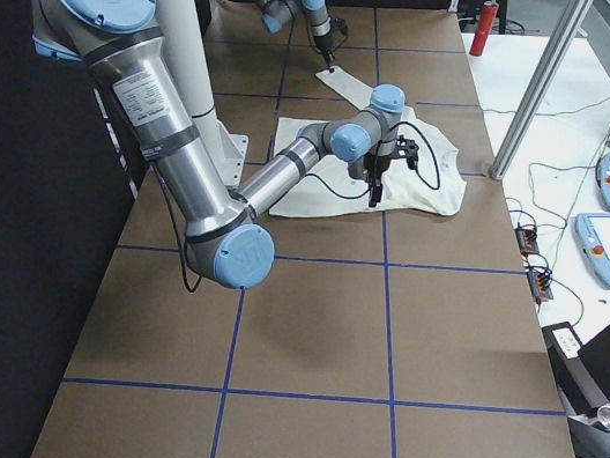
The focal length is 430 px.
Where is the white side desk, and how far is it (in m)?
(549, 170), 1.619 m
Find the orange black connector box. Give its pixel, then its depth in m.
(526, 237), 1.381 m
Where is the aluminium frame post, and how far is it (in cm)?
(566, 28), 103.5 cm
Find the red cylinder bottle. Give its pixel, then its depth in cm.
(486, 17), 195.1 cm
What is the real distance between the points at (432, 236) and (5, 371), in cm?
114.3
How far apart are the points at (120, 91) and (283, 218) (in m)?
0.77
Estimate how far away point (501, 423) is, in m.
0.98
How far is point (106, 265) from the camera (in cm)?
124.2
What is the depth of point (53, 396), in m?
1.02
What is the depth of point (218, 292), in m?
1.18
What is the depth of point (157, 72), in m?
0.60
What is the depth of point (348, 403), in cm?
100.3
